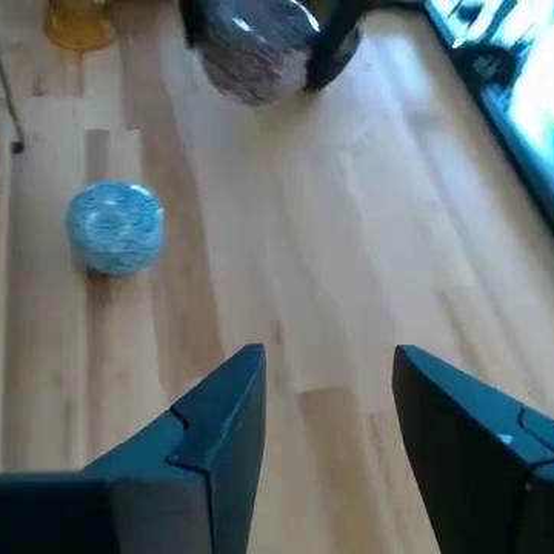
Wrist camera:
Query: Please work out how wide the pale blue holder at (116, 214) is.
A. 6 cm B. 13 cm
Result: A
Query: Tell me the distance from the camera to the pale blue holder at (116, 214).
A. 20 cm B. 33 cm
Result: B
